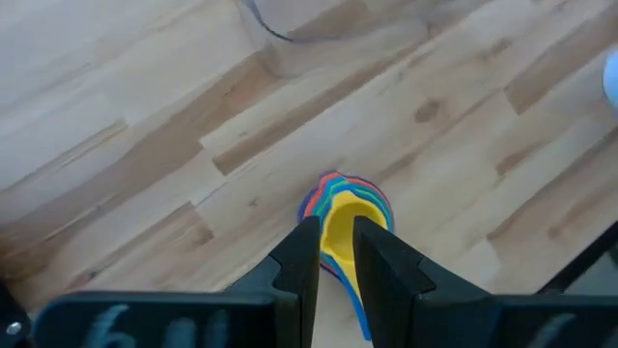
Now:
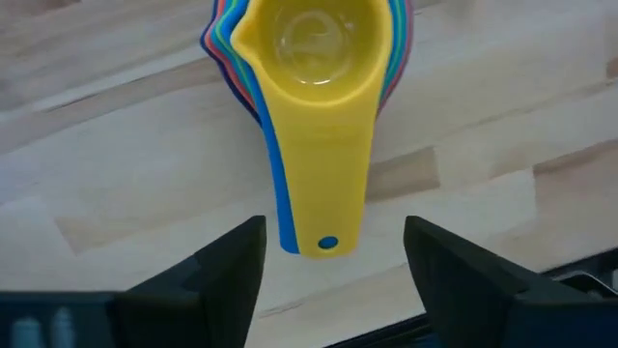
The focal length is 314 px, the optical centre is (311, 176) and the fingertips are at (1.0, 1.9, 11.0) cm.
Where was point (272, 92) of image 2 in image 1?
[342, 263]
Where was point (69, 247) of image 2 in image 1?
out of view
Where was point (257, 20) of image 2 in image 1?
[329, 235]
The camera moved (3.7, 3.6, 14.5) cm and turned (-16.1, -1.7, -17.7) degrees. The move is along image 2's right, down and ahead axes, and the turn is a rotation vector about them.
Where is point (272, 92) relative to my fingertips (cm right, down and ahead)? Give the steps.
In image 1: (342, 263)
Lens distortion: small
With the camera's turn undone = (342, 263) rotated by (16.1, 1.7, 17.7) degrees = (336, 181)
Disparity in y = 181 − 92 = 89 px
Pixels from centre = 181 − 176 = 5 px
Depth = (focal length × move down − pixels from centre × move ahead) / disparity = (314 × 3.6 − 5 × 14.5) / 89 = (1130.4 − 72.5) / 89 = 1057.9 / 89 = 11.9 cm
Right of the camera = (x − centre x) × depth / focal length = (272 − 311) × 11.9 / 314 = -1.5 cm
Down from the camera = (y − centre y) × depth / focal length = (92 − 176) × 11.9 / 314 = -3.2 cm
Offset = (right, down, depth) − fingertips = (-1.5, -3.2, 11.9) − (1.0, 1.9, 11.0) = (-2.5, -5.1, 0.9) cm
If I closed now, would that point be between the fingertips? no
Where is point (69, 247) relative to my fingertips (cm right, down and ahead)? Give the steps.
In image 1: out of view, so can't triangulate
Depth ≈ 20.3 cm
Right of the camera ≈ -15.9 cm
Down from the camera ≈ 4.7 cm
Offset = (right, down, depth) − fingertips = (-15.9, 4.7, 20.3) − (1.0, 1.9, 11.0) = (-16.9, 2.8, 9.3) cm
If I closed now, would that point be between the fingertips? no
